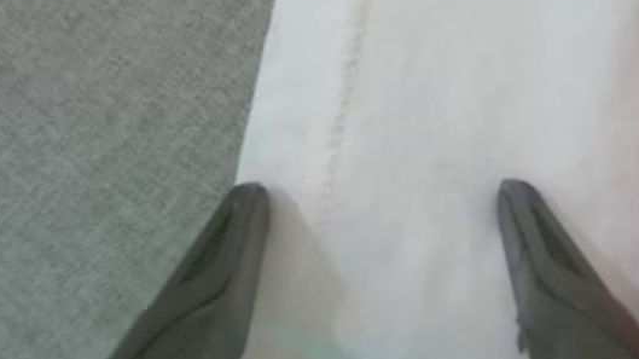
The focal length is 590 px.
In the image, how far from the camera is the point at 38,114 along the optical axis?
121 millimetres

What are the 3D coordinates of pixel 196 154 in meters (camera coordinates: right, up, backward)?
(-0.023, 0.005, -0.113)

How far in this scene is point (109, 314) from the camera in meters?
0.112

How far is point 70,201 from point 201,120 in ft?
0.096

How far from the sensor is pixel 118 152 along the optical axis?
116mm

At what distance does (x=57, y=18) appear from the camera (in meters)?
0.123

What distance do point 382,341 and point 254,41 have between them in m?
0.060

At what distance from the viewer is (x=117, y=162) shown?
116mm

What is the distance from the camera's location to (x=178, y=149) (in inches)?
4.49

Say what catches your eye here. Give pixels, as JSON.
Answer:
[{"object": "sleeve", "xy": [488, 53]}]

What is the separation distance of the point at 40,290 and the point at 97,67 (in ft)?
0.144

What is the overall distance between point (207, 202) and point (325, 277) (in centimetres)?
2.7

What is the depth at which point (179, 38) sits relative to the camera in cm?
11.7

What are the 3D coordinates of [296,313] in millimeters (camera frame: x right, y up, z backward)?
(-4, -22, -101)

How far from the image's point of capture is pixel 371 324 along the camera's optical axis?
99 mm
